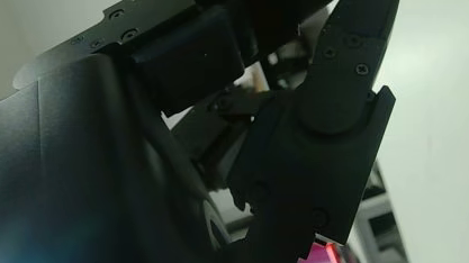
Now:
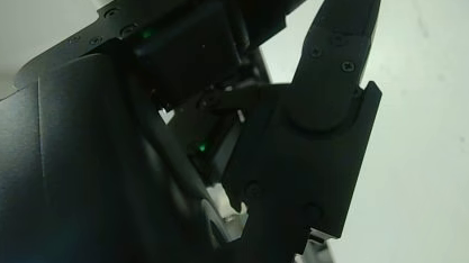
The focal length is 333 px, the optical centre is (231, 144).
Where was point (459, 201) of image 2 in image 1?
out of view
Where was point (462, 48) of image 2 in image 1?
out of view
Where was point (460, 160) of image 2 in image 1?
out of view
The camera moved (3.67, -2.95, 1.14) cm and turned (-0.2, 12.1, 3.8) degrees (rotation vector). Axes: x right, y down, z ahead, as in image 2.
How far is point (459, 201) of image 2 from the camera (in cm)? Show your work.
Same point in image 1: out of view, so can't triangulate
Depth: about 18.4 cm
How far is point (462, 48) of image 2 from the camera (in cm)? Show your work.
Same point in image 1: out of view, so can't triangulate
Depth: about 13.8 cm
